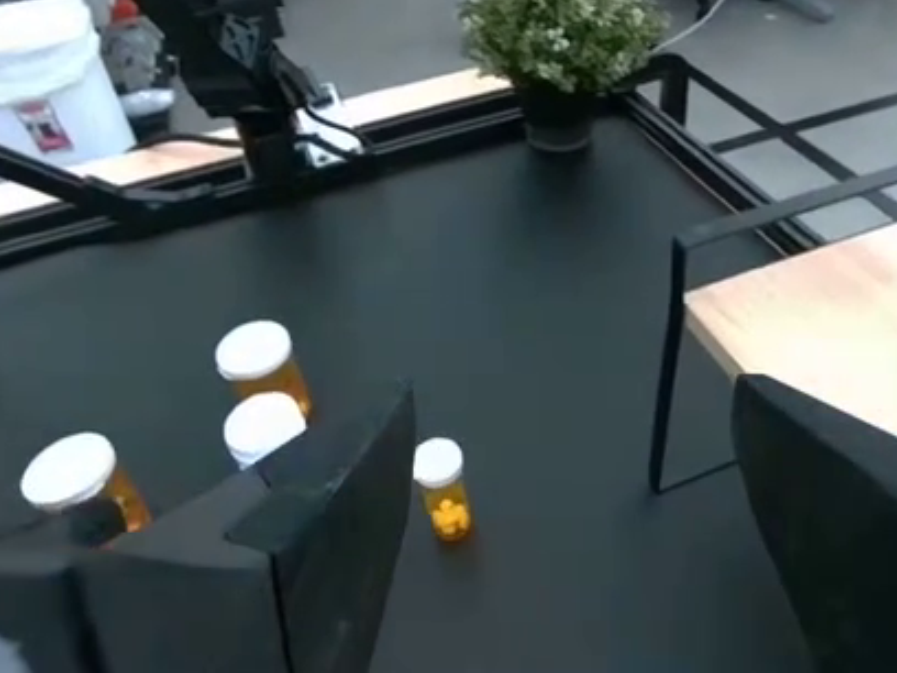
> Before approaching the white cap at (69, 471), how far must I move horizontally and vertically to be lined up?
Left by 24 cm, then down by 17 cm
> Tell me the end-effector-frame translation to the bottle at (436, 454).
Left by 5 cm, then down by 16 cm, then forward by 22 cm
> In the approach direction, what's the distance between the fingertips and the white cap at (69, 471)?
22 cm
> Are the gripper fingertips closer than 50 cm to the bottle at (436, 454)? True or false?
True
